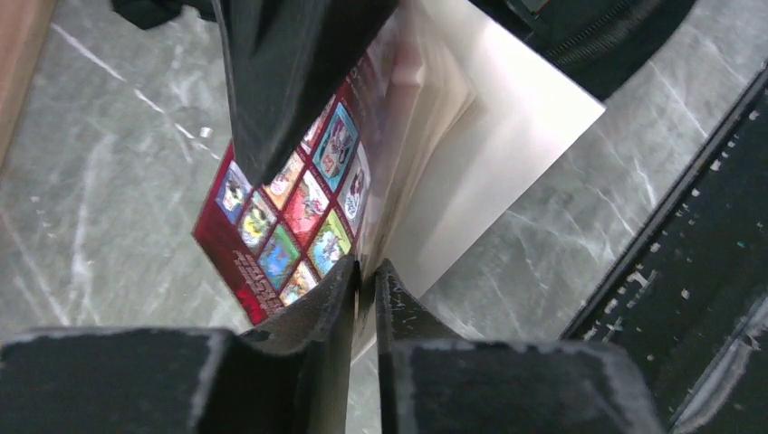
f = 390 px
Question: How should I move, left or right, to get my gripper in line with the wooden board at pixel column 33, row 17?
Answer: Left

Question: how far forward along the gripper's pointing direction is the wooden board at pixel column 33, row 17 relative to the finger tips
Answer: 201mm

